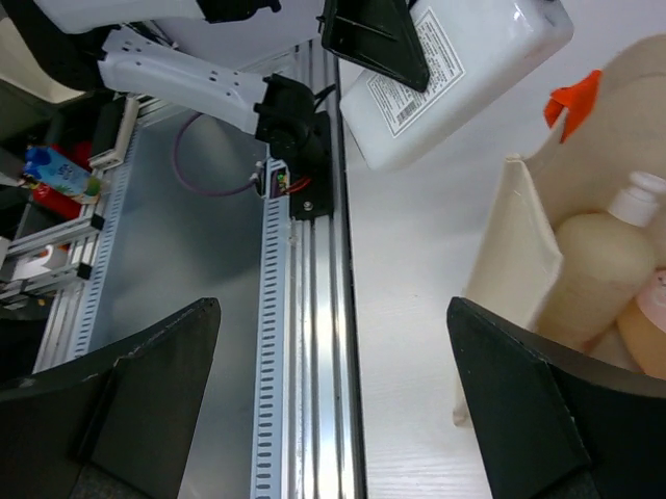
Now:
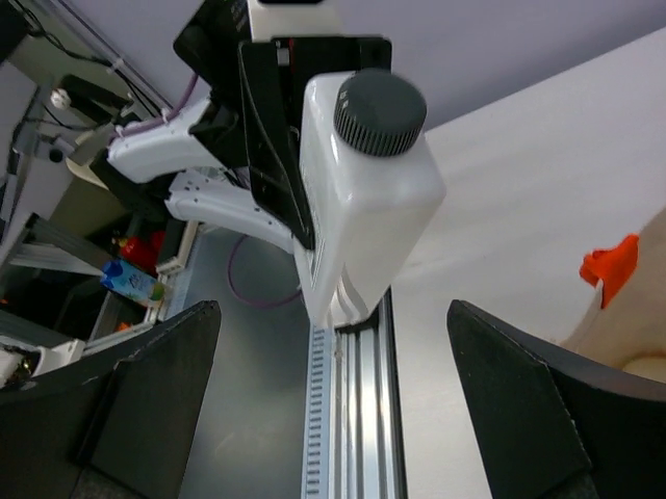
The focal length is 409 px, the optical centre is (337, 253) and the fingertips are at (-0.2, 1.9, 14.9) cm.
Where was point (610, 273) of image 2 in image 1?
[573, 105]
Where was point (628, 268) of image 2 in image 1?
[587, 106]
